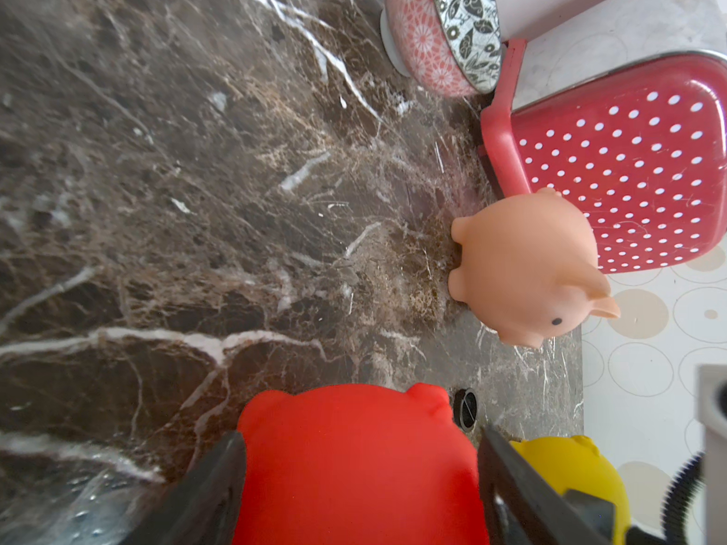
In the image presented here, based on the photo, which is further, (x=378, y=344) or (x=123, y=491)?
(x=378, y=344)

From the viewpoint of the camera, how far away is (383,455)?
0.298ft

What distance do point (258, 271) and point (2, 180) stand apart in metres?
0.085

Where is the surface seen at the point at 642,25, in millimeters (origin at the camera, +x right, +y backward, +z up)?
(242, -274, 200)

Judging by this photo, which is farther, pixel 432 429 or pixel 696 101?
pixel 696 101

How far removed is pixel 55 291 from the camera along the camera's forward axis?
0.097 metres

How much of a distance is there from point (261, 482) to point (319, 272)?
10.3cm

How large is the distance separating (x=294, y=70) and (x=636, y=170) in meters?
0.317

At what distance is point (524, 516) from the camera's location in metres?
0.070

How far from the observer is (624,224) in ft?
1.116

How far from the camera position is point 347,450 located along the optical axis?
0.300 ft

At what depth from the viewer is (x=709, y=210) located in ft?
0.989

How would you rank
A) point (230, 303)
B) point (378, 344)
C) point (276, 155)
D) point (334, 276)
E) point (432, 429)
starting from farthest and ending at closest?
point (378, 344) > point (334, 276) > point (276, 155) > point (230, 303) > point (432, 429)

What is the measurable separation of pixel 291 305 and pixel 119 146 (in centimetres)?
9.2

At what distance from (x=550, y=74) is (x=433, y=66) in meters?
0.188

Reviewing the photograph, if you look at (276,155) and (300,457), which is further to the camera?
(276,155)

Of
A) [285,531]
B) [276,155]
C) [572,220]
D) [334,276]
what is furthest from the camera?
[572,220]

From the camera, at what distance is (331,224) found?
184 millimetres

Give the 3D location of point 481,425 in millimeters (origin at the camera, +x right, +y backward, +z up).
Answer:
(117, -312, -143)

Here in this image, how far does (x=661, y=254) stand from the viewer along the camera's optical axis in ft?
1.172

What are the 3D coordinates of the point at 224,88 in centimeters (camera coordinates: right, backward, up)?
(-6.4, -14.2, 7.9)

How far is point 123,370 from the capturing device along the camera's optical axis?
0.357 ft

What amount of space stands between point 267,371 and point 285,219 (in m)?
0.072
